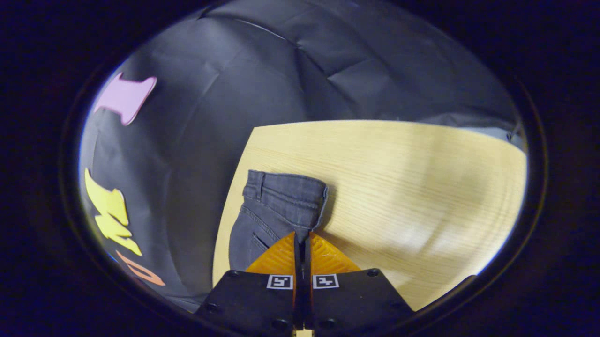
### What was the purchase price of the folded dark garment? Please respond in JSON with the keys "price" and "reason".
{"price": null, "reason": "The price of the garment cannot be determined from the photo."}

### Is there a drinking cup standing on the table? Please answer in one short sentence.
No, there is no drinking cup visible on the table.

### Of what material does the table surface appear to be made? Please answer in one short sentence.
The table surface appears to be made of light-coloured wood or a wood-effect laminate.

### So how far away from us is the surface at [288, 125] in this picture, in cm?
24.8

### Give me the range from the camera to the dark jeans at [276, 206]. I need it in cm.
16.8

